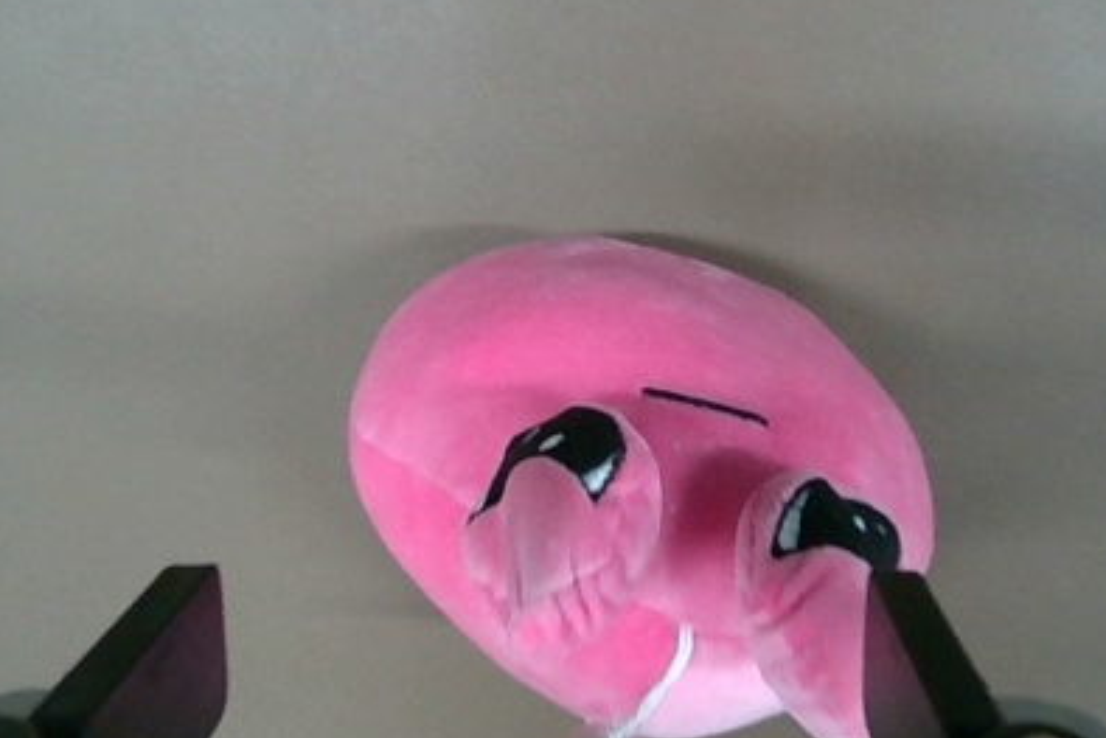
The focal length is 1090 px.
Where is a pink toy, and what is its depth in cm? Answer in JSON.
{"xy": [633, 464], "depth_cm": 25.3}
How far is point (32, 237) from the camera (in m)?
0.409
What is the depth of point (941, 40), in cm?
40.1
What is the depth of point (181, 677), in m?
0.138
